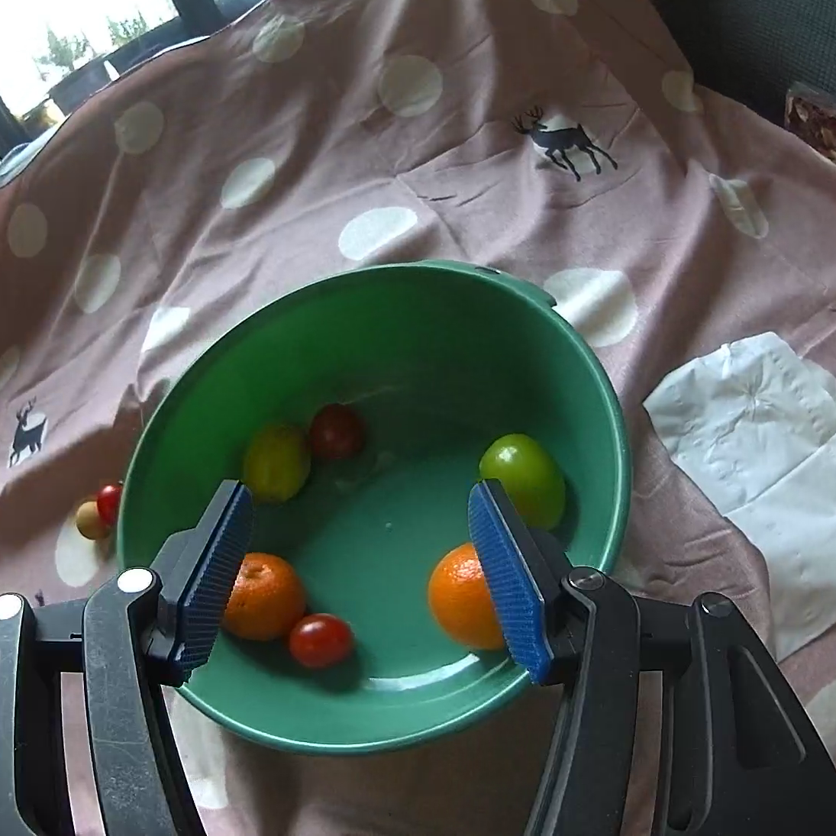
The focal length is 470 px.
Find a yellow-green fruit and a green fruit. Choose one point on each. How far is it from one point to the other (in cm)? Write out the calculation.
Yellow-green fruit: at (276, 460), depth ≈ 22.9 cm
Green fruit: at (524, 476), depth ≈ 18.1 cm
Difference in the image plane ≈ 10.9 cm
Depth difference = 22.9 - 18.1 = 4.8 cm
Straight-line distance = √(difference in the image plane² + depth difference²) = √(10.9² + 4.8²) = 11.9 cm
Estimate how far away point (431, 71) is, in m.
0.401
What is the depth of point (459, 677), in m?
0.157
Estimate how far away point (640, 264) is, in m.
0.271
